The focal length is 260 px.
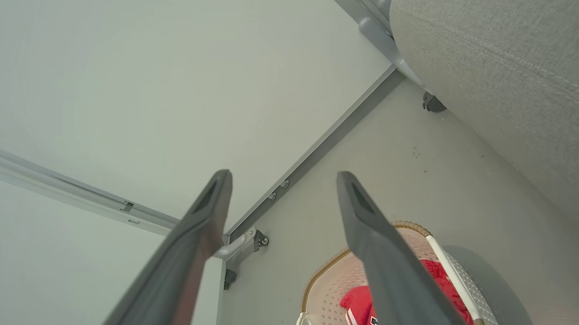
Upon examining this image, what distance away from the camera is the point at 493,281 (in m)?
0.433

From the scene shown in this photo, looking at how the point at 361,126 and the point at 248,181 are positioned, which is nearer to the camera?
the point at 361,126

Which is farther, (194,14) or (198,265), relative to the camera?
(194,14)

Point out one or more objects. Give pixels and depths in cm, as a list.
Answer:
- basket (325, 286): 53.6 cm

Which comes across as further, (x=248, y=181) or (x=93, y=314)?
(x=248, y=181)

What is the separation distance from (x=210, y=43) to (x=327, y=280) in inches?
24.85

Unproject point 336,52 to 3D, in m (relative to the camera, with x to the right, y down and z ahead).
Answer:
(0.129, -0.302, 0.722)

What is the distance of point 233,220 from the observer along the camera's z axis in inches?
43.00

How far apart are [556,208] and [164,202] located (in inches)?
42.08

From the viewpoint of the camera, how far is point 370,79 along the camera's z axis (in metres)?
0.782

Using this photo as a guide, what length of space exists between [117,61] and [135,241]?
22.60 inches

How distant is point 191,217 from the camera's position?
0.271 feet

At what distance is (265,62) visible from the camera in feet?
2.348

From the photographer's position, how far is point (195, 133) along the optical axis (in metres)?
0.824

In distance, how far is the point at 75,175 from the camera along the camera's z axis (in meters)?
0.869

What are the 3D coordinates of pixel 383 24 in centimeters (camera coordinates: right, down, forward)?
(24.2, -35.8, 68.4)

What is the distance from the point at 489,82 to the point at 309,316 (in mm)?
474

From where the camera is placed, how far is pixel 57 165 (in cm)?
83.2
